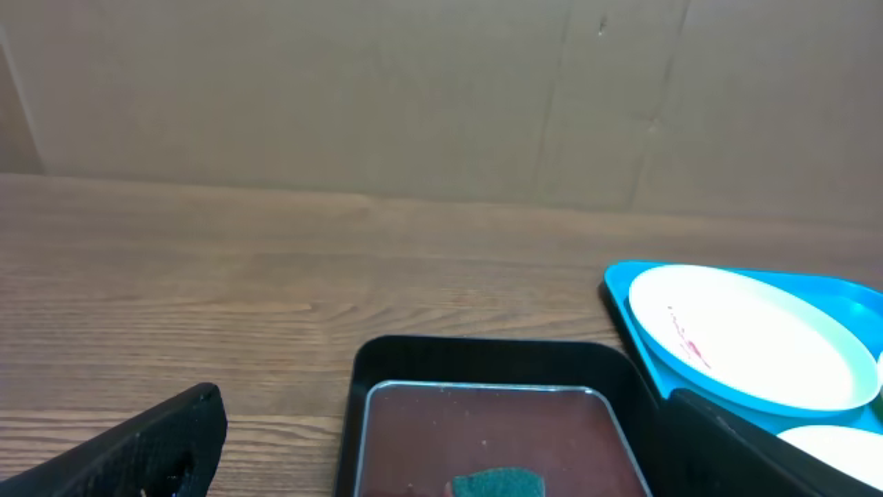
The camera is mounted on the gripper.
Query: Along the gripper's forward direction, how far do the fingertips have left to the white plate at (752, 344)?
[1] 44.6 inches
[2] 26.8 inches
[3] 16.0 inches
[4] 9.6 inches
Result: 4
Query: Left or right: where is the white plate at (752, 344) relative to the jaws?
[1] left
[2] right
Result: 2
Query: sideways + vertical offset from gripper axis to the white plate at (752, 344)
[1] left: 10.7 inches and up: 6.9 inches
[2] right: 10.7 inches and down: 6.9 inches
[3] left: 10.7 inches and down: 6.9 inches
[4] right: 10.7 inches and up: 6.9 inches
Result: 2
